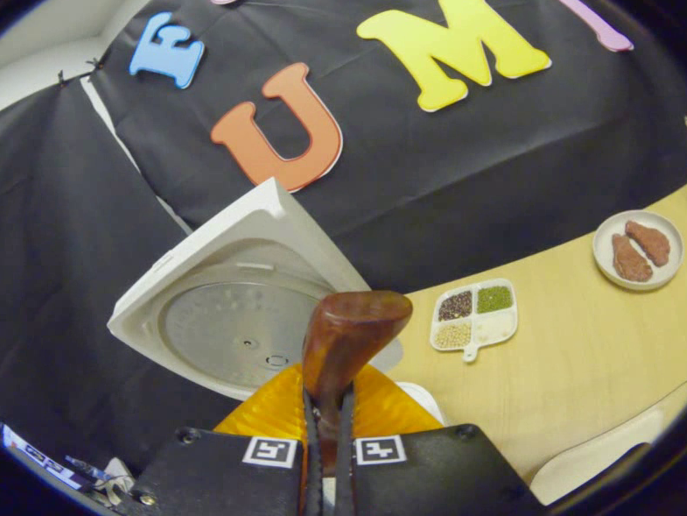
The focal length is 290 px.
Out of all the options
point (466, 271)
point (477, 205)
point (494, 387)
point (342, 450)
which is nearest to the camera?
point (342, 450)

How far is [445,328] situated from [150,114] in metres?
0.892

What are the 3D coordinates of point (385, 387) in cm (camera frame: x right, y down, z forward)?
(1.9, 6.4, 11.0)

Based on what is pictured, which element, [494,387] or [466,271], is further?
[466,271]

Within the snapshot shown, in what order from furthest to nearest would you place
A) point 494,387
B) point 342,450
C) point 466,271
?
point 466,271
point 494,387
point 342,450

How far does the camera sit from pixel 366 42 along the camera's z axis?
421 mm

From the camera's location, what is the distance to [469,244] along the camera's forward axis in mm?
588

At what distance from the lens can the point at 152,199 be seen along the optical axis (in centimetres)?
57.1

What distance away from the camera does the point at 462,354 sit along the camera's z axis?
1.342ft

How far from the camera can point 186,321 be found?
7.26 inches

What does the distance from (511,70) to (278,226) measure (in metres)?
0.604

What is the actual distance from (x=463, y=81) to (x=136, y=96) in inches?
31.88

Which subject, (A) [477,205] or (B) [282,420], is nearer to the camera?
(B) [282,420]

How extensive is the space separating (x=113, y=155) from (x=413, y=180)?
750mm

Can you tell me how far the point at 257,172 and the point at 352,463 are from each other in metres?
0.659

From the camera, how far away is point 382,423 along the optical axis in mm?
84

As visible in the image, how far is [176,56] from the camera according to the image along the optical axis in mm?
446

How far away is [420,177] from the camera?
1.801 ft

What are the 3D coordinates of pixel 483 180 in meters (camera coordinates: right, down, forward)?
(0.290, -0.175, 0.510)

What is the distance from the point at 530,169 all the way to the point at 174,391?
127.4cm

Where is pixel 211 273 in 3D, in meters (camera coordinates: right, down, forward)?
(-0.083, 0.012, 0.165)

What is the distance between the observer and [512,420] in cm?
25.5

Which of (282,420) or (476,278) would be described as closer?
(282,420)
